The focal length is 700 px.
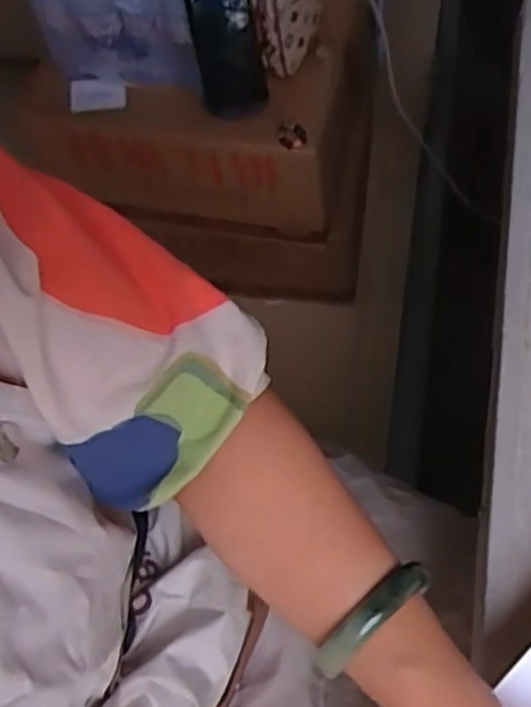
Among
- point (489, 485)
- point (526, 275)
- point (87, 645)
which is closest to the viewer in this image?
point (87, 645)

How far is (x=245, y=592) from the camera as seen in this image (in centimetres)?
44.6

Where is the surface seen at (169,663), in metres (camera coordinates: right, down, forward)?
(-0.055, 0.182, 0.409)

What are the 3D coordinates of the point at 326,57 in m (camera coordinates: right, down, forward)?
(0.094, -0.427, 1.063)

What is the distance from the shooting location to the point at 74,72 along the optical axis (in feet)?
3.488

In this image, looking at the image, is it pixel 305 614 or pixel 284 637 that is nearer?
pixel 305 614

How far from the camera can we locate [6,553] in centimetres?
26.9

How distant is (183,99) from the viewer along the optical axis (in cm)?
103.3

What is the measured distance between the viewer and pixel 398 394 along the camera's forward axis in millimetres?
1573

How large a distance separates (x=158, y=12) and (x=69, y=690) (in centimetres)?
89.0

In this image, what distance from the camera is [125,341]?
299 mm

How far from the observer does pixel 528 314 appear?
474 millimetres

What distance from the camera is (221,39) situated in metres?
0.972

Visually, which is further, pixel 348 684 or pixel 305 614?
pixel 348 684

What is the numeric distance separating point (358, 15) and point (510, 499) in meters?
0.897

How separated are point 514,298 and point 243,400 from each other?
0.247 metres

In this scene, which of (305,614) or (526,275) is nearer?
(305,614)

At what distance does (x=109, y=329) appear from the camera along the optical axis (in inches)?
11.61

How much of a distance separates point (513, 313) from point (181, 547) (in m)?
0.276

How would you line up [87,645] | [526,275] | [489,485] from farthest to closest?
1. [526,275]
2. [489,485]
3. [87,645]

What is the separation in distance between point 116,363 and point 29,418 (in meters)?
0.039

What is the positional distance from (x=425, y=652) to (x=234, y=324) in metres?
0.171

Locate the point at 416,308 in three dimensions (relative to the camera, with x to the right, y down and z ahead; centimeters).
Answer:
(33.9, -9.7, 154.1)
